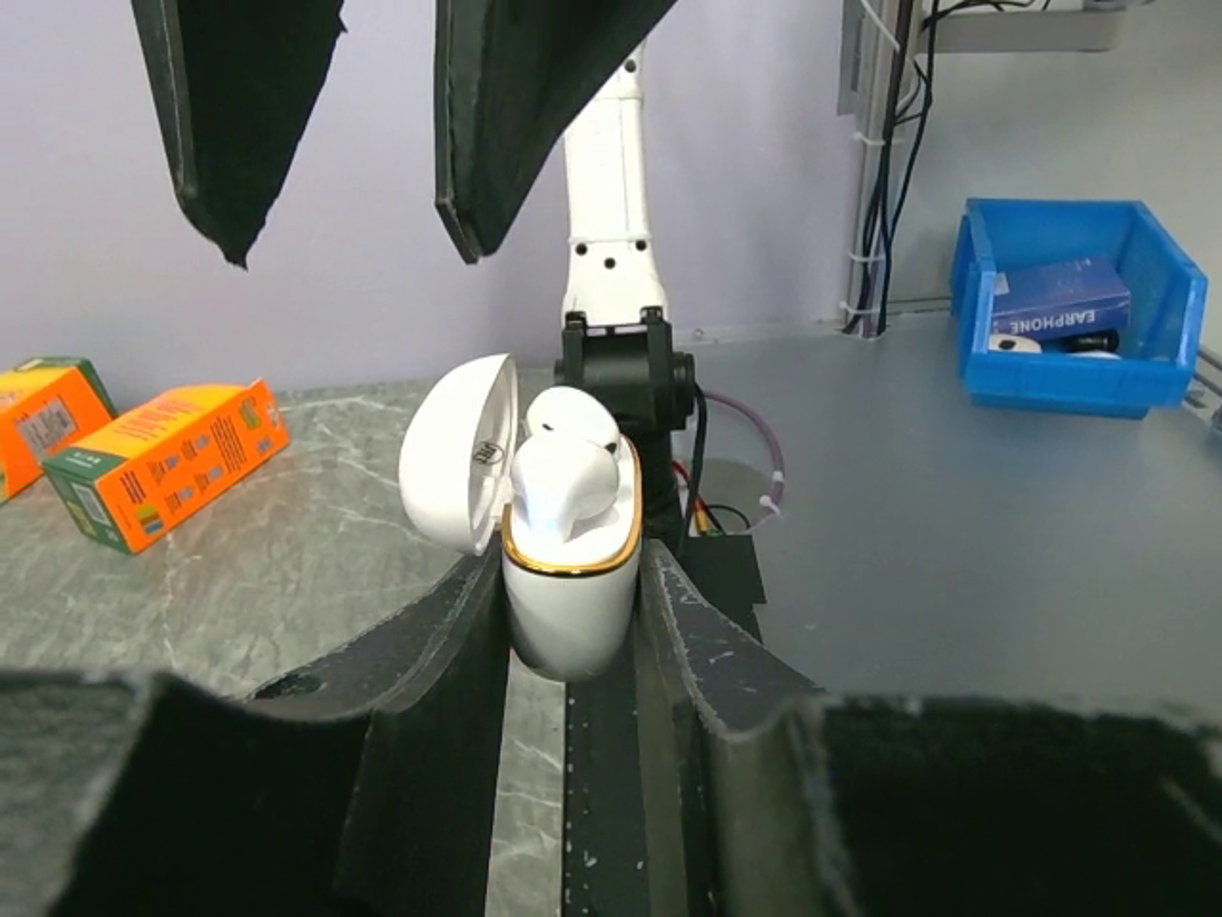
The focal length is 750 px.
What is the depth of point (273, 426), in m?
0.656
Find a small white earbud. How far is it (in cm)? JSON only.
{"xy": [566, 478], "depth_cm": 11.7}
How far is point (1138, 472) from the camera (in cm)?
53.9
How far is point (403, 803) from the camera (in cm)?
6.6
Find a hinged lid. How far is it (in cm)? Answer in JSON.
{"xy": [455, 457], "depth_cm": 12.0}
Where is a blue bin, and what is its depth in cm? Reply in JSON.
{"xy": [1058, 239], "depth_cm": 72.3}
